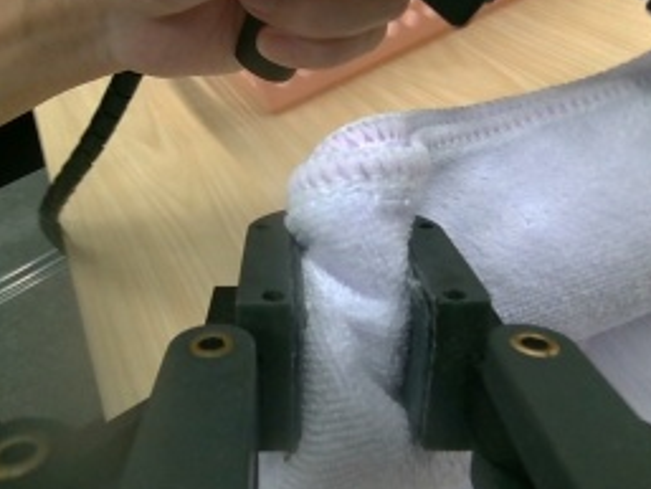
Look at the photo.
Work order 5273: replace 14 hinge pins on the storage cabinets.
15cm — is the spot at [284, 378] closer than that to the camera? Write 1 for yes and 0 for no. 1
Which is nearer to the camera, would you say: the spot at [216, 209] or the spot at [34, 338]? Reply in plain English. Of the spot at [216, 209] and the spot at [34, 338], the shallower in depth is the spot at [216, 209].
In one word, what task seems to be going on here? Folding
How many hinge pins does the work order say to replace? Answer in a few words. 14 hinge pins
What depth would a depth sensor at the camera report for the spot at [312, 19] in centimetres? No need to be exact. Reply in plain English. The depth of the spot at [312, 19] is 16cm.
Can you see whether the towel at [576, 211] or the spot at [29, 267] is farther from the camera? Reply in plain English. Between the towel at [576, 211] and the spot at [29, 267], the object deeper in the scene is the spot at [29, 267].
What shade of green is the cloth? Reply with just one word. White
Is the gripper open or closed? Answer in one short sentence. It is partly open, with fabric between its jaws.
